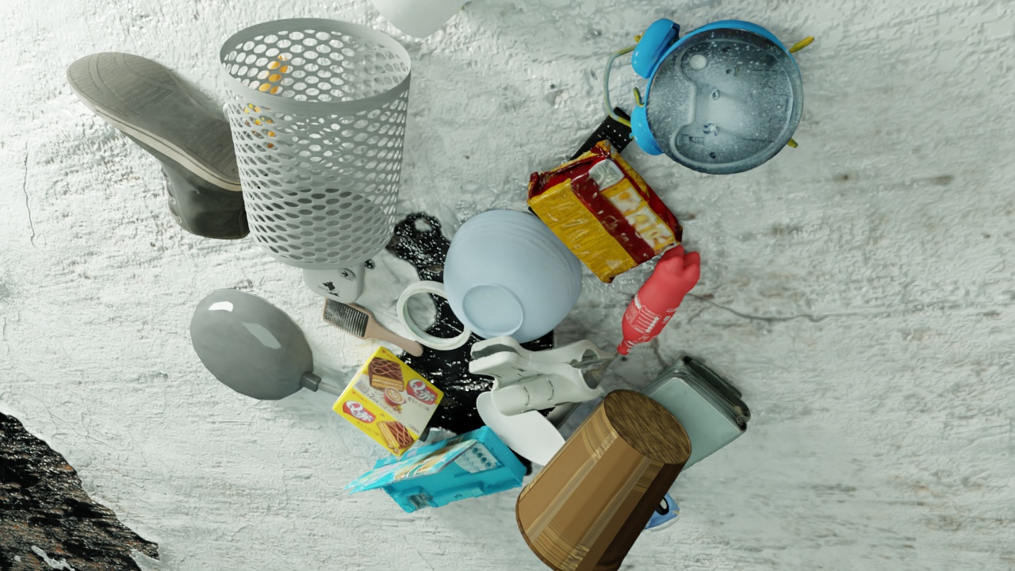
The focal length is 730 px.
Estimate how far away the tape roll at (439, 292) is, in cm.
84.6
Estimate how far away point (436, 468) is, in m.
0.926
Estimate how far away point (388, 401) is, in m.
0.877
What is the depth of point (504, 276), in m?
0.714
